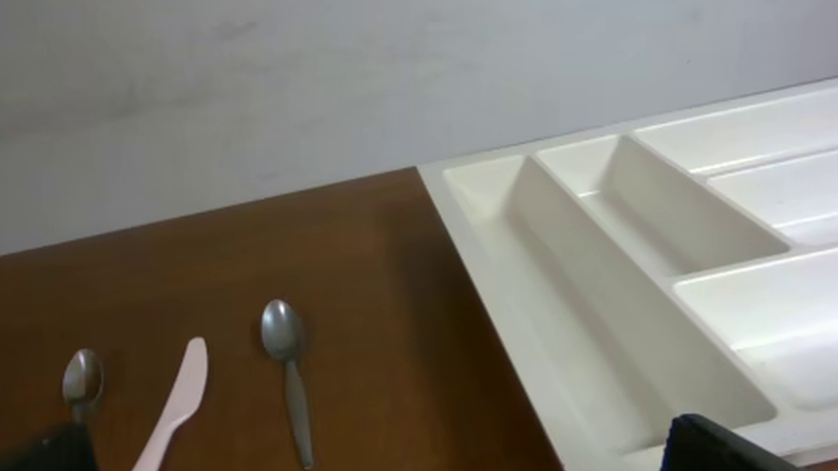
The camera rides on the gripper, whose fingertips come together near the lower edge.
the metal spoon seen at (281, 329) horizontal side vs hand: left
the metal spoon seen at (281, 329) distance from viewpoint (m): 0.396
